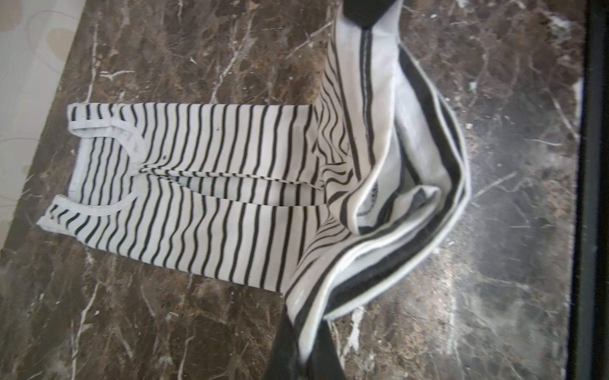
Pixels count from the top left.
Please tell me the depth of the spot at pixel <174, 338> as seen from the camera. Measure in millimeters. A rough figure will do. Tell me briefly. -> 248 millimetres or so.
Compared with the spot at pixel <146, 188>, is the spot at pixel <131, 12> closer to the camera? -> nope
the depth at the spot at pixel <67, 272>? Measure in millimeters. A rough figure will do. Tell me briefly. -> 299 millimetres.
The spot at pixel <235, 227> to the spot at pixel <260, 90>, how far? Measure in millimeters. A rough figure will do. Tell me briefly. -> About 164 millimetres apart.
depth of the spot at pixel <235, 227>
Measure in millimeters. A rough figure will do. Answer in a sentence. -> I'd estimate 248 millimetres.
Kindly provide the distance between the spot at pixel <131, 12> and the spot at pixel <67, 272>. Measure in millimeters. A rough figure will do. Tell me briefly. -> approx 389 millimetres
